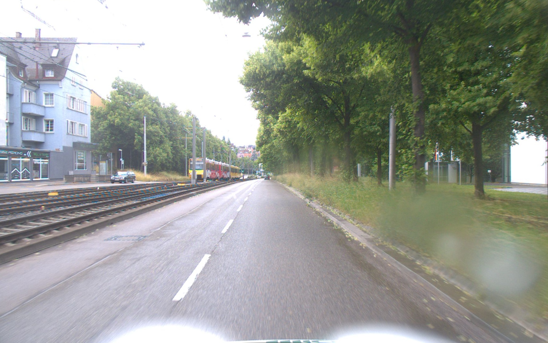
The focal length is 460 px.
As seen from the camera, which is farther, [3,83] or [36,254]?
[3,83]

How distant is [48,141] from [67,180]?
12374 mm

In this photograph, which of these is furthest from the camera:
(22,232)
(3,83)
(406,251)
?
(3,83)

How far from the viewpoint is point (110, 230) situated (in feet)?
37.1

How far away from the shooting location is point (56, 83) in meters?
55.9

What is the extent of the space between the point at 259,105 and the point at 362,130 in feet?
31.8

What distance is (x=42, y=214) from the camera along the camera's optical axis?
528 inches

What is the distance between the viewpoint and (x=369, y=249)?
9181 millimetres

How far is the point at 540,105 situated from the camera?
54.3 feet

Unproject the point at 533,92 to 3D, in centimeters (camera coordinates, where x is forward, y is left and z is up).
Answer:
(1372, -758, 215)

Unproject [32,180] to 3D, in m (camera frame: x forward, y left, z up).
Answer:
(48.62, 25.97, -1.15)

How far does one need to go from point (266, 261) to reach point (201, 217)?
23.8 ft

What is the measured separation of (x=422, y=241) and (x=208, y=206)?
42.3 feet

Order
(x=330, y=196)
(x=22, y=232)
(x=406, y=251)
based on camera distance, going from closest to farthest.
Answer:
1. (x=406, y=251)
2. (x=22, y=232)
3. (x=330, y=196)

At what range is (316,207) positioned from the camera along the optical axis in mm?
19753

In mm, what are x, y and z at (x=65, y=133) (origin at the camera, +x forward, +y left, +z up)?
(56556, 26175, 4051)

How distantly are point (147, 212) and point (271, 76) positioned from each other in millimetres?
7630

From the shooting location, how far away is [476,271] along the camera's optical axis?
565 cm

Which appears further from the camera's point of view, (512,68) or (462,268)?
(512,68)

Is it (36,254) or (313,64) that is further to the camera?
(313,64)

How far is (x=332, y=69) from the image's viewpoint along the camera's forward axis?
1519cm

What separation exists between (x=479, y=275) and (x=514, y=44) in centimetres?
605

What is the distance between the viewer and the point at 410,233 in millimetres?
7416
